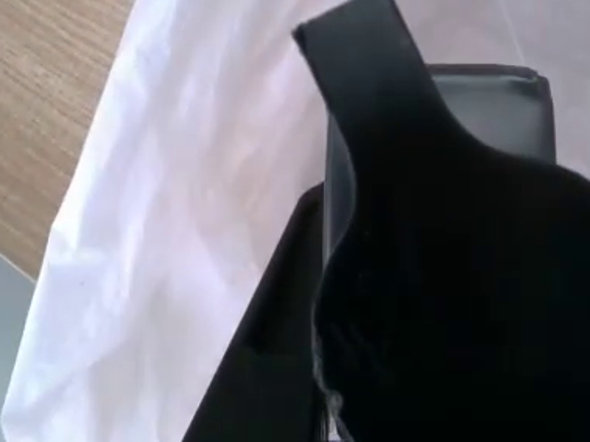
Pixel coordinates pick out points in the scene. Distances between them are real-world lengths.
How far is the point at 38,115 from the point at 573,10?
9.99 inches

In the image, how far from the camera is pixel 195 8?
0.128 m

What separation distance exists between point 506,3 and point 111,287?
177 millimetres

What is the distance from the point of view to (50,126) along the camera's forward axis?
273 mm

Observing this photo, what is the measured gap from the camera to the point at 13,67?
0.947ft

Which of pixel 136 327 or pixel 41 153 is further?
pixel 41 153

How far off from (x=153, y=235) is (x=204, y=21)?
0.054 metres

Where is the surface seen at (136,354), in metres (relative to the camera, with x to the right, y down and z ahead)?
(-0.039, 0.033, 0.134)

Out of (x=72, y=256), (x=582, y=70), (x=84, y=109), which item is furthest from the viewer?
(x=84, y=109)

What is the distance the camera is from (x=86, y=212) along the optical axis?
12.8cm

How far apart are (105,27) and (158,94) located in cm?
17.0

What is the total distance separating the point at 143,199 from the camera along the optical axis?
0.131 metres

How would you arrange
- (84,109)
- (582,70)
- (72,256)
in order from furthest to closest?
1. (84,109)
2. (582,70)
3. (72,256)

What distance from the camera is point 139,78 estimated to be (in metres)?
0.128

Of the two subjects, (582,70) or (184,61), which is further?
(582,70)

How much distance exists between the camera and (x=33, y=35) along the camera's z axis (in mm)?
289

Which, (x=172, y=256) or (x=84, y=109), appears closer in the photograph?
(x=172, y=256)

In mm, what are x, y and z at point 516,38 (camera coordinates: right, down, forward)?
(89, -74, 195)

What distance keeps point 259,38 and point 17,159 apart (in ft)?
0.607

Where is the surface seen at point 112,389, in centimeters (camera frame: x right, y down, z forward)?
(-4.4, 4.1, 13.2)

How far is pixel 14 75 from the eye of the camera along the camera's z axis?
28.7cm

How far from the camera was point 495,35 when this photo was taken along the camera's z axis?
19.6 cm

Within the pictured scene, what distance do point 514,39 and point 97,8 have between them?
0.678 ft
